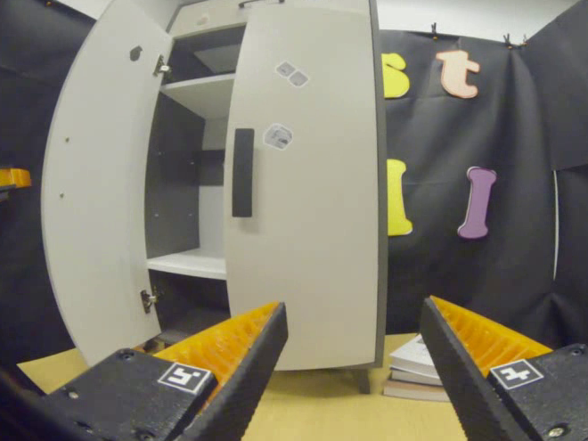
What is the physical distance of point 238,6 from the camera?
502mm

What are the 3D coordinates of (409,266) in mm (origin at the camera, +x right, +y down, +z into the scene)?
(401, 195, 940)

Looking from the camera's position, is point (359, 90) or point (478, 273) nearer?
point (359, 90)

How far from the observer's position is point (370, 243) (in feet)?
1.57

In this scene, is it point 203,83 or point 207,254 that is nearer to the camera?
point 203,83

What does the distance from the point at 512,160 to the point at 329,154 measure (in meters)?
0.83

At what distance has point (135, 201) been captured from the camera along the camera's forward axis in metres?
0.56

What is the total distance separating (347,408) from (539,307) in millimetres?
909

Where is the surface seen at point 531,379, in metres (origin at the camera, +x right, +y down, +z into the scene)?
(0.067, 0.059, 0.051)

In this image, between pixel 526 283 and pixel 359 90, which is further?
pixel 526 283

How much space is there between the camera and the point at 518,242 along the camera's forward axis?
0.82 m

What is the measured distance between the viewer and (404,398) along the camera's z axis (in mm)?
507

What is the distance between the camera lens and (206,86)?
22.44 inches

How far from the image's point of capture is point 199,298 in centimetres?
83.8

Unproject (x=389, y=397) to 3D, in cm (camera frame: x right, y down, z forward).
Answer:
(19.3, 47.9, 52.0)

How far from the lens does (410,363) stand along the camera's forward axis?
1.829 feet

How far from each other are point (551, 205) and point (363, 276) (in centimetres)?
89.6

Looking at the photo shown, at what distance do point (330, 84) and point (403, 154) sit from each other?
1.795 feet

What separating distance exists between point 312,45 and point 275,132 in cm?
22.6

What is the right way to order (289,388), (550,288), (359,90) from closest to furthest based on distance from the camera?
(359,90), (289,388), (550,288)

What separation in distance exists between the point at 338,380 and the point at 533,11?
7.092 ft

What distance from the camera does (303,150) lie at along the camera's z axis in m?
0.48

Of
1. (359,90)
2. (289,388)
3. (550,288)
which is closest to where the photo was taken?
(359,90)
